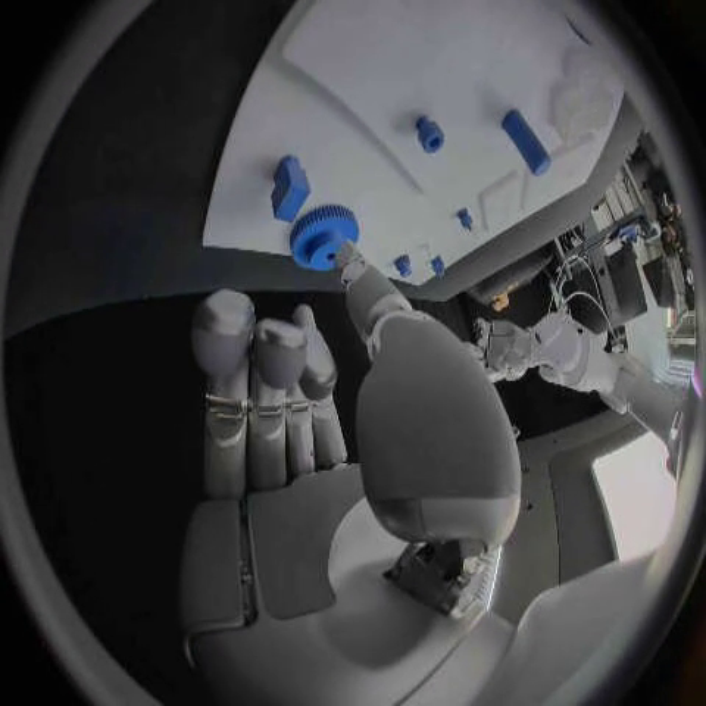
lens-to-blue gear located at (324, 237) distance:
14.1 cm
sensor-to-pixel (477, 264) distance:
41.5 cm
measured depth of pixel (502, 175):
13.8 cm
